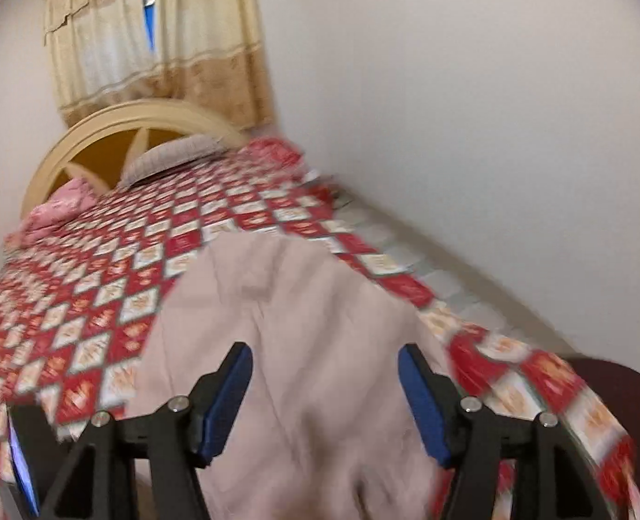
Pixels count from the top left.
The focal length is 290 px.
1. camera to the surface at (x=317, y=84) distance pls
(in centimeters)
Maybe 174.5 cm.
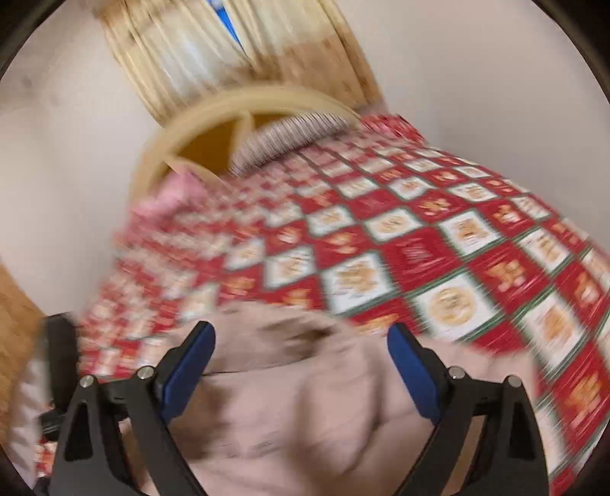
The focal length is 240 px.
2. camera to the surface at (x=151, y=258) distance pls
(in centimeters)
Maybe 73.5 cm.
